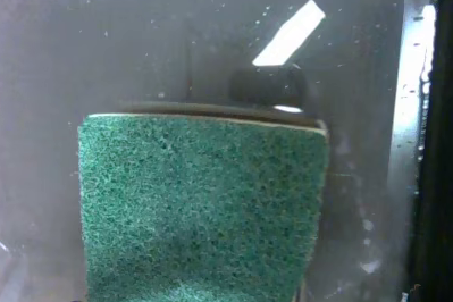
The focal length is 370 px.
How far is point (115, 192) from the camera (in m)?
0.082
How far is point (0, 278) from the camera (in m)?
0.119
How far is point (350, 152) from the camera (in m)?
0.107
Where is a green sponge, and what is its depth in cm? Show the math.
Position in the image: (202, 184)
Opposite edges: (85, 253), (310, 255)
Size in the image = √((310 − 85)² + (255 − 253)²) = 225 px
Real size ≈ 5.2 cm
Depth = focal length × real size / size in the image = 370 × 5.2 / 225 = 8.6 cm
